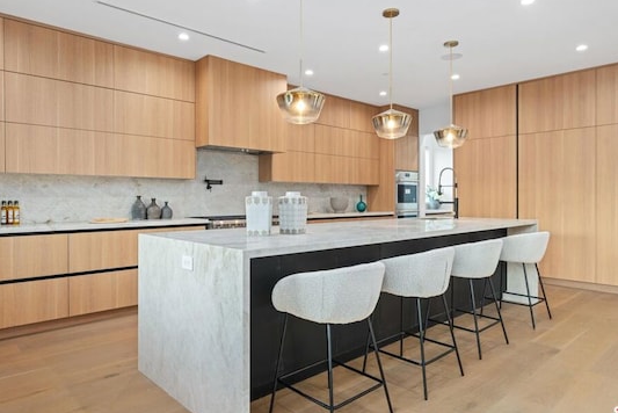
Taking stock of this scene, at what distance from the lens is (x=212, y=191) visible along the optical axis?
5.31m

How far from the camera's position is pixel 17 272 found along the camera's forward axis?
10.8 ft

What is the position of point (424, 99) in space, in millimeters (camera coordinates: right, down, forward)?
(1887, -1752, 6777)

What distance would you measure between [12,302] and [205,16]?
114 inches

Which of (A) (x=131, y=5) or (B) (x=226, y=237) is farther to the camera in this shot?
(A) (x=131, y=5)

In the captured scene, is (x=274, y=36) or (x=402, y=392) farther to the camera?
(x=274, y=36)

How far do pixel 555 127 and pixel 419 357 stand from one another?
4.05 metres

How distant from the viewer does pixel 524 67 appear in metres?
5.14

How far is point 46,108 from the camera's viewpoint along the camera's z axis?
12.2ft

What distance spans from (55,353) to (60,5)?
9.10 ft

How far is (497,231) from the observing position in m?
4.46

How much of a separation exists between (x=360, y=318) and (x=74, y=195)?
3502 millimetres

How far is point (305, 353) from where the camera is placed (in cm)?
258

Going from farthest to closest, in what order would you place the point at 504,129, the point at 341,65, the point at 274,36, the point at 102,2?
the point at 504,129 → the point at 341,65 → the point at 274,36 → the point at 102,2

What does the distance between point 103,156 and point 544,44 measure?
468 centimetres

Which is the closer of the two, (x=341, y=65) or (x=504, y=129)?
(x=341, y=65)

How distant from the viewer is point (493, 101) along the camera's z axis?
19.8ft

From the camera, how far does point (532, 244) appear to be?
3.73 meters

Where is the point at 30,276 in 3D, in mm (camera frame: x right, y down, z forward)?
(-2311, 582, 3369)

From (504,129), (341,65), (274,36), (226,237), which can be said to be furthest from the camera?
(504,129)

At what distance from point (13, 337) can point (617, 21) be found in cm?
596

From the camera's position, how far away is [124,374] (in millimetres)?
2649

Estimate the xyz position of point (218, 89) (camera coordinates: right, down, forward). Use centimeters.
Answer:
(-103, -133, 464)
